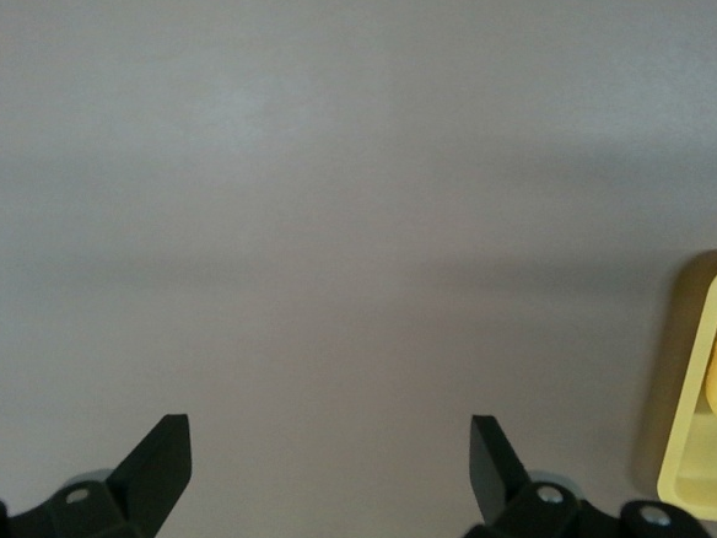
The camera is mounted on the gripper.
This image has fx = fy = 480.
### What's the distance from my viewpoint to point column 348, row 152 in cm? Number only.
42.8

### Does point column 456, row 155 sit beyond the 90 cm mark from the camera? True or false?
false

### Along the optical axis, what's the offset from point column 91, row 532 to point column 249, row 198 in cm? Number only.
36.1

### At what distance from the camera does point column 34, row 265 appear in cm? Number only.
50.3

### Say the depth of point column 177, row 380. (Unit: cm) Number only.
51.5

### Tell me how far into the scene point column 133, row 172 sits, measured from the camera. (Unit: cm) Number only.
46.0

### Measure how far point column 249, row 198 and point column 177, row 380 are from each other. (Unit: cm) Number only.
21.9

